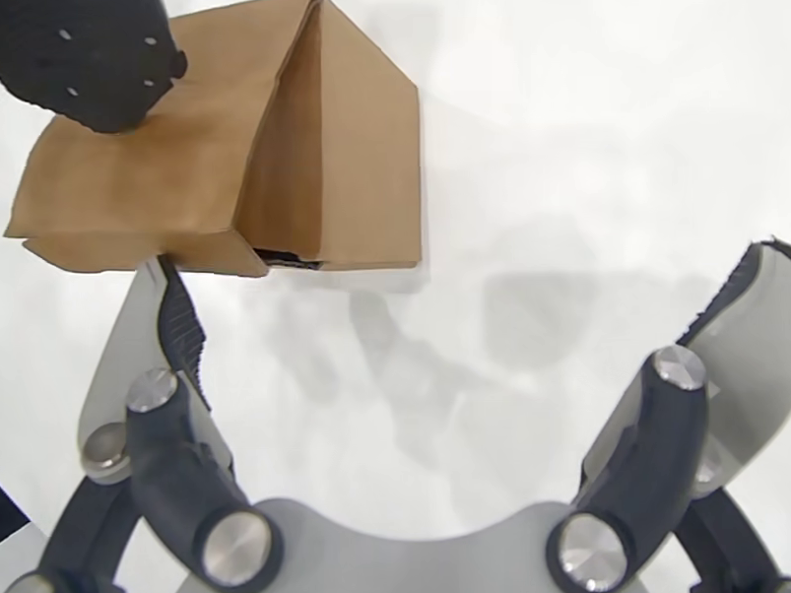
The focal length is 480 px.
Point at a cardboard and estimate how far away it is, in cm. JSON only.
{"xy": [281, 149], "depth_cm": 13.2}
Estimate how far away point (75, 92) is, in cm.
12.0
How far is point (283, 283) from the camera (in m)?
0.234
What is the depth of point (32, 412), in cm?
28.7
